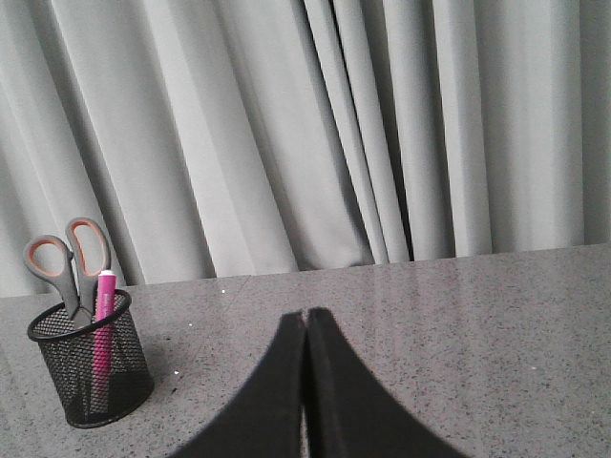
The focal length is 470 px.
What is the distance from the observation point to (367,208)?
67.1 centimetres

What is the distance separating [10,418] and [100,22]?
1.613 ft

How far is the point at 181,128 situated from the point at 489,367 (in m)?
0.49

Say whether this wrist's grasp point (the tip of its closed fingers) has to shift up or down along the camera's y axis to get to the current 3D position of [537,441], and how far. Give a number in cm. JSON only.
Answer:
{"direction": "down", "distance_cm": 12.4}

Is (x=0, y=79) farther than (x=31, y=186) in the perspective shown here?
No

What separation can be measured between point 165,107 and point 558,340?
22.70 inches

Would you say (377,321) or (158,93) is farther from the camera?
(158,93)

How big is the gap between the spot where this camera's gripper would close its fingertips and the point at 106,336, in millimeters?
363

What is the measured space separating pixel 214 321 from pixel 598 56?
1.890 ft

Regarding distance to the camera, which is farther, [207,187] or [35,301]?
[35,301]

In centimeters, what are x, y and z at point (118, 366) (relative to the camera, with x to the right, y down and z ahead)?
(-17.5, 13.6, 43.5)

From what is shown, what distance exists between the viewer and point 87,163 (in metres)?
0.72

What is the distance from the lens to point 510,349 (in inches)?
17.22

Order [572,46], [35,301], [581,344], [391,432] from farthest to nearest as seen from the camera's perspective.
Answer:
[35,301], [572,46], [581,344], [391,432]

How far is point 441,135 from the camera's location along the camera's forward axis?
0.65 m

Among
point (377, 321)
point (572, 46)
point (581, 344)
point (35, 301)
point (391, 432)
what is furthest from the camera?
point (35, 301)

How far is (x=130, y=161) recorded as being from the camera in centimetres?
68.3

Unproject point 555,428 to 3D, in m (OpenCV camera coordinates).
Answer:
(0.177, 0.150, 0.338)

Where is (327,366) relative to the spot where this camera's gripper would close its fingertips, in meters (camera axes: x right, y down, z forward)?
(0.003, -0.005, -0.033)

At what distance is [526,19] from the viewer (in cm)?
57.3

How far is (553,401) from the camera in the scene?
0.36 metres

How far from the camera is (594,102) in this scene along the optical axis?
59.7 centimetres

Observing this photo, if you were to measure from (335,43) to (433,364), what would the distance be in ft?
1.36

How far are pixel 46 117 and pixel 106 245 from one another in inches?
11.46

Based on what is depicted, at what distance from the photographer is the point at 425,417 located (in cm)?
37.1

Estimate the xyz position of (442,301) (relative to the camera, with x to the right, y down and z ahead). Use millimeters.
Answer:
(155, 96, 545)

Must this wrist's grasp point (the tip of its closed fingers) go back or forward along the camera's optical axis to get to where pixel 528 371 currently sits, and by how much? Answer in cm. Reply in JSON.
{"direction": "forward", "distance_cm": 28.6}
